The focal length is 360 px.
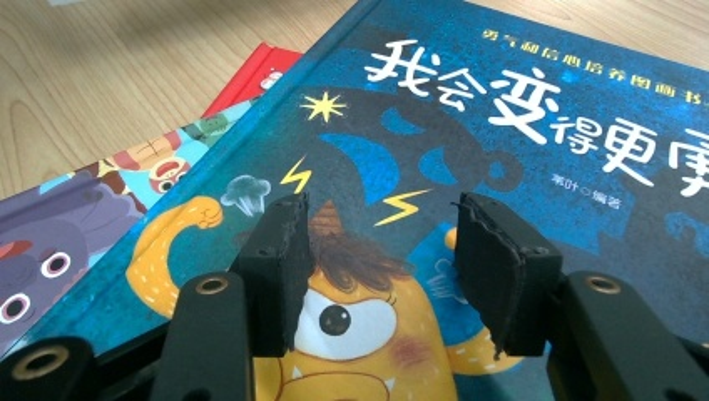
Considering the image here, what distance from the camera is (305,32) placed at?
21.7cm

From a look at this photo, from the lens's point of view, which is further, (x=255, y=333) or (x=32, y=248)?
(x=32, y=248)

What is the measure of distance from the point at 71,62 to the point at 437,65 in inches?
7.97

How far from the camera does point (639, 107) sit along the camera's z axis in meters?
0.14

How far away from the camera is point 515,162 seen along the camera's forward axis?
129mm

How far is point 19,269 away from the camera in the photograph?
11.7 centimetres

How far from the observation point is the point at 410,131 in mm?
137

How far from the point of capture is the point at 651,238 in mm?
113

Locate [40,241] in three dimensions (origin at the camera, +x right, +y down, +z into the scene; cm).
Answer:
(-10.6, 1.4, 12.3)

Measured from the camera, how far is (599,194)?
0.399 feet

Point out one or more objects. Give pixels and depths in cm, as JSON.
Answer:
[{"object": "blue book", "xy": [520, 126], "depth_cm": 13.8}]

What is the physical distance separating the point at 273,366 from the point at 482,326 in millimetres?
57

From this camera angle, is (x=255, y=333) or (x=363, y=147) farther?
(x=363, y=147)

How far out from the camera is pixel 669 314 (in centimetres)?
10.1

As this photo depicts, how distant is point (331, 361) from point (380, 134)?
0.08 meters

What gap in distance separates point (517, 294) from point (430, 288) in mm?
40

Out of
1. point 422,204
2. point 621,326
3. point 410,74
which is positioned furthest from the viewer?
point 410,74

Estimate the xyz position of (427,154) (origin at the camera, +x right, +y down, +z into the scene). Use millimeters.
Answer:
(26, -16, 131)
